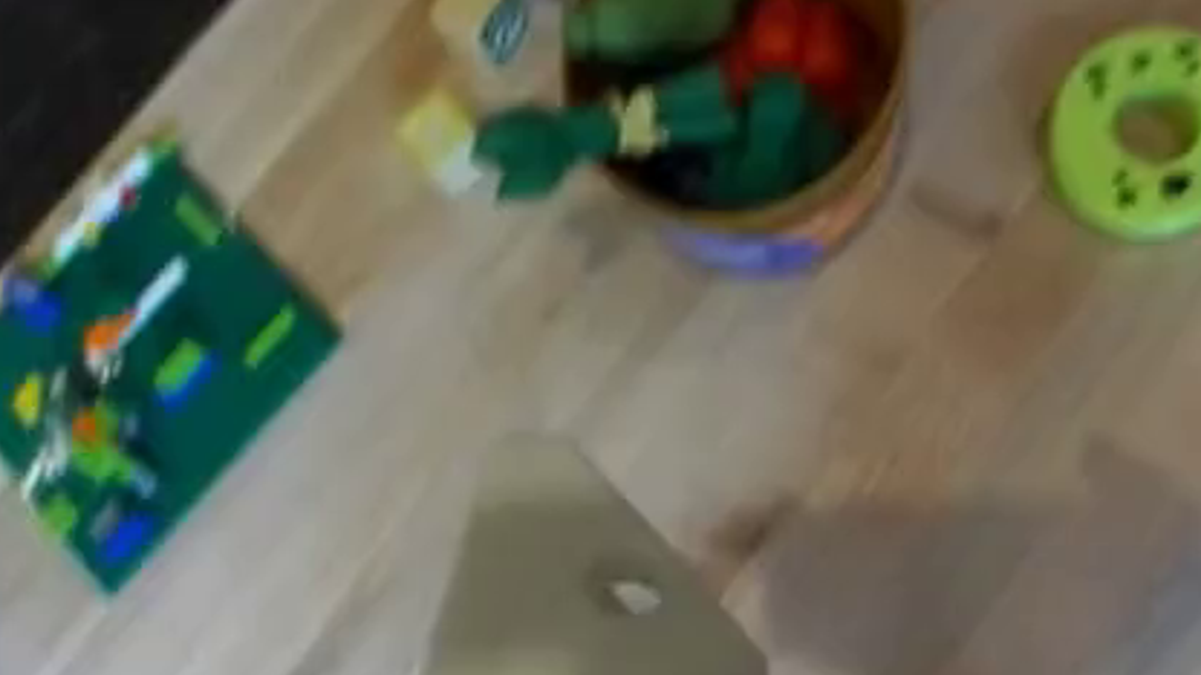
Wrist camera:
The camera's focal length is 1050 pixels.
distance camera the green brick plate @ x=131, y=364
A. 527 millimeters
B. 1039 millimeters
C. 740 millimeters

A

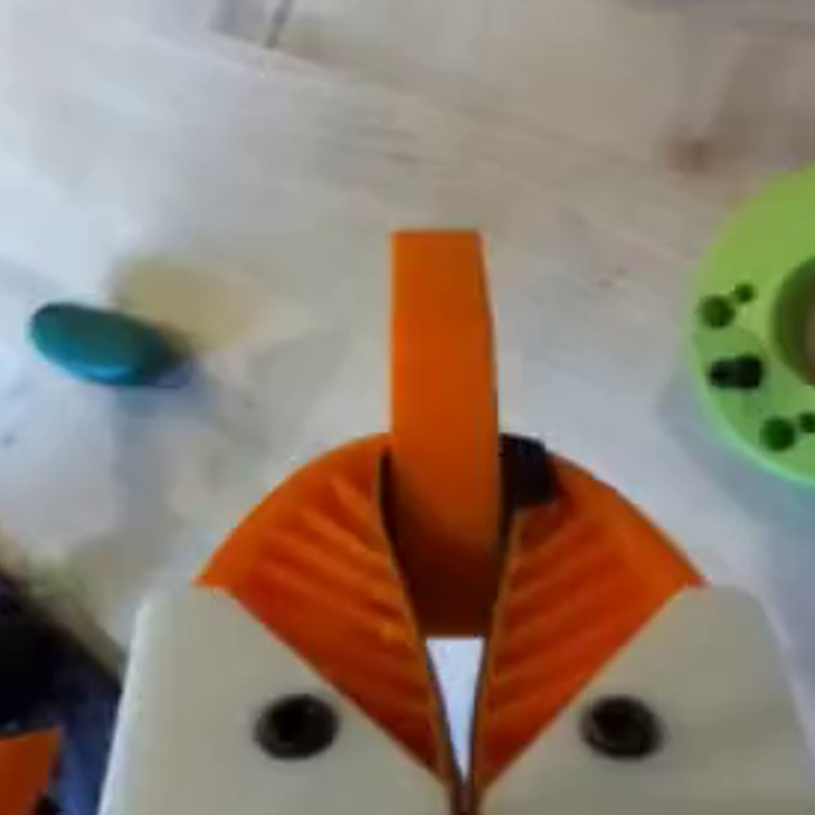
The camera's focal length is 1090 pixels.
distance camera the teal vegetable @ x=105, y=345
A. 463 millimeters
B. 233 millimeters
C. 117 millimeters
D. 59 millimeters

A

